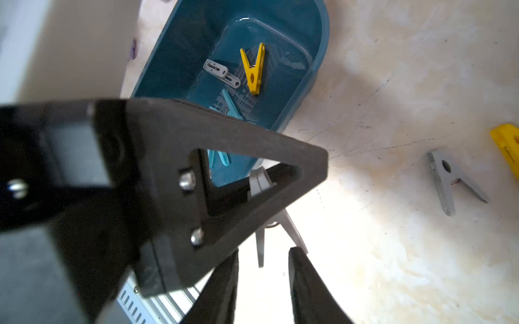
Question: How far across, left or right, is the grey clothespin at pixel x=447, y=173 from the jaws? Measure in centimetres.
Answer: 15.8 cm right

Question: How far across, left or right, is the yellow clothespin at pixel x=253, y=71 from the jaws? Measure in centimetres.
Answer: 1.5 cm left

Question: For the grey clothespin at pixel x=447, y=173, give the up-or-down offset from the gripper's boresight in the wrist image. Measure in centimetres.
Answer: 0.7 cm up

Question: If the hand keeps moving straight where it points, how far until the fingertips are level with the yellow clothespin at pixel x=253, y=71? Measure in centimetres.
Answer: ~17.2 cm

Question: What distance along the pointing axis separates the jaws from the grey clothespin at pixel x=447, y=173? Measure in centimetres.
Answer: ~7.7 cm

